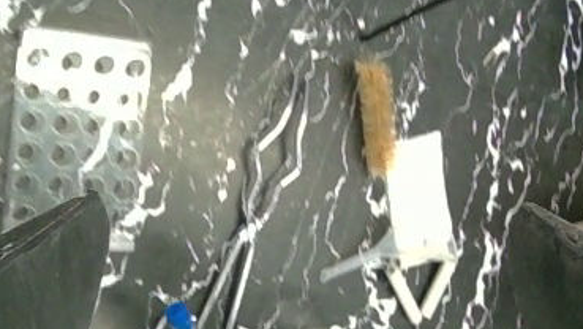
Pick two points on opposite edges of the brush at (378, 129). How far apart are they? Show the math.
Actual span ≈ 9.2 cm
Edge pixels: (372, 57), (383, 175)
Apparent span = √((383 - 372)² + (175 - 57)²) = 119 px
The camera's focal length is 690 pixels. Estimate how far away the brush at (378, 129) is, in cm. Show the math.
Depth = focal length · actual span / apparent span = 690 · 9.2 / 119 = 53.3 cm
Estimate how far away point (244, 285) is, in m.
0.501
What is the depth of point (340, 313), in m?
0.540
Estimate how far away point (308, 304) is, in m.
0.527
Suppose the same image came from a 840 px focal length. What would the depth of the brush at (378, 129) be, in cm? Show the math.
Depth = focal length · actual span / apparent span = 840 · 9.2 / 119 = 64.9 cm
